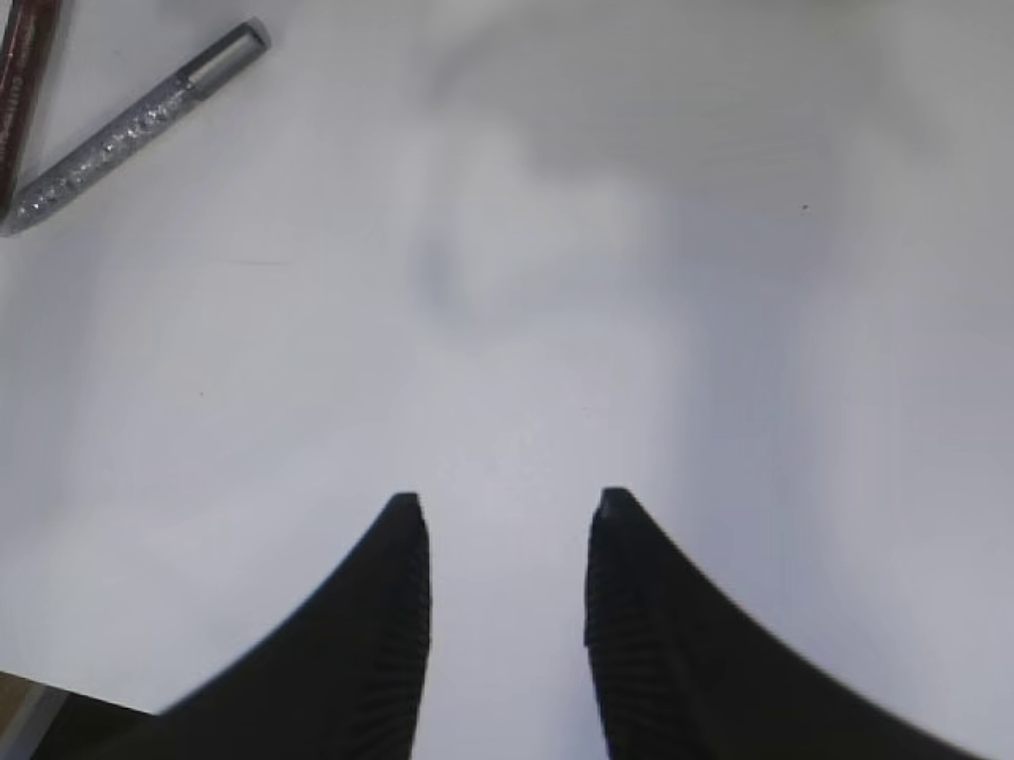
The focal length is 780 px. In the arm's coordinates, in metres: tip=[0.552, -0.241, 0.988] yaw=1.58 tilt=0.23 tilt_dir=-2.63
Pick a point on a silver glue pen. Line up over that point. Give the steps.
Silver glue pen: at (135, 129)
Where the gripper would land: (548, 308)
Offset right in the picture ≈ -0.159 m
Offset up in the picture ≈ 0.069 m
Picture right, in the arm's axes = (cos(yaw), sin(yaw)) = (cos(1.58), sin(1.58)) = (-0.009, 1.000)
Picture up, in the arm's axes = (-sin(yaw), cos(yaw)) = (-1.000, -0.009)
Move = offset right × picture right + offset up × picture up = -0.159 × (-0.009, 1.000) + 0.069 × (-1.000, -0.009) = (-0.068, -0.160) m
New position = tip + move = (0.552, -0.241) + (-0.068, -0.160) = (0.484, -0.401) m
Length of the move = √((-0.068)² + (-0.160)²) = 0.174 m
Lined up before the move (within 0.02 m)? 0.174 ≥ 0.02, so no
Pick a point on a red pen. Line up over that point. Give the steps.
Red pen: at (18, 72)
Where the gripper would land: (548, 308)
Offset right in the picture ≈ -0.207 m
Offset up in the picture ≈ 0.092 m
Picture right, in the arm's axes = (cos(yaw), sin(yaw)) = (cos(1.58), sin(1.58)) = (-0.009, 1.000)
Picture up, in the arm's axes = (-sin(yaw), cos(yaw)) = (-1.000, -0.009)
Move = offset right × picture right + offset up × picture up = -0.207 × (-0.009, 1.000) + 0.092 × (-1.000, -0.009) = (-0.090, -0.208) m
New position = tip + move = (0.552, -0.241) + (-0.090, -0.208) = (0.462, -0.449) m
Length of the move = √((-0.090)² + (-0.208)²) = 0.227 m
Lined up before the move (within 0.02 m)? 0.227 ≥ 0.02, so no
